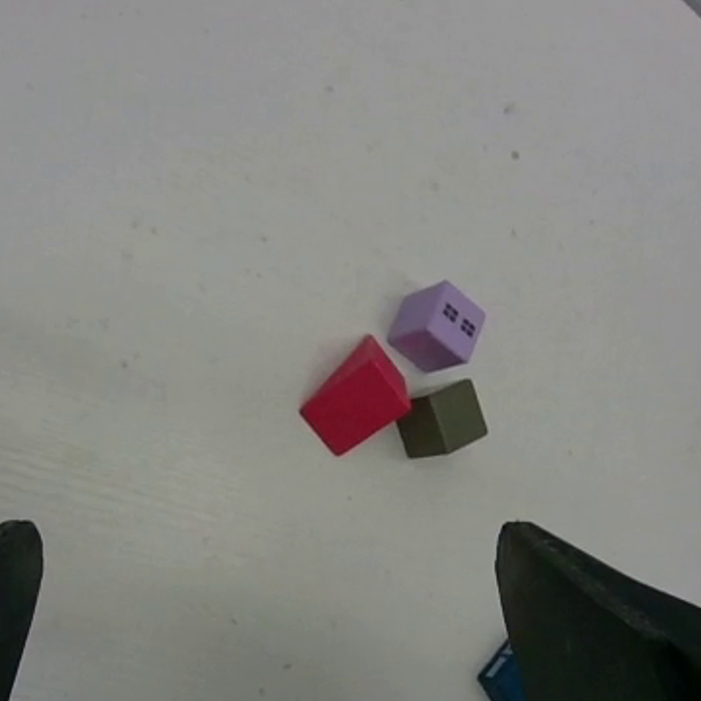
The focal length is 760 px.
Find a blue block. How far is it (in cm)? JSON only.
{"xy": [499, 678], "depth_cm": 37.4}
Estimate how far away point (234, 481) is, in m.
0.319
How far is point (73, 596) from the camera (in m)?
0.278
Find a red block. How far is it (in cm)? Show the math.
Location: (361, 400)
Edge pixels: (334, 372), (381, 429)
Size in pixels = sqrt((381 - 334)^2 + (429 - 372)^2) = 74 px
Actual size: about 3.3 cm
Distance from the camera = focal length * actual size / size in pixels = 760 * 3.3 / 74 = 33.9 cm
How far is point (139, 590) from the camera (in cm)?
29.2
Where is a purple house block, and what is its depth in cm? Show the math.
Location: (439, 322)
Edge pixels: (411, 361), (465, 294)
Size in pixels = sqrt((465 - 411)^2 + (361 - 294)^2) = 86 px
Actual size: about 4.0 cm
Distance from the camera = focal length * actual size / size in pixels = 760 * 4.0 / 86 = 35.3 cm
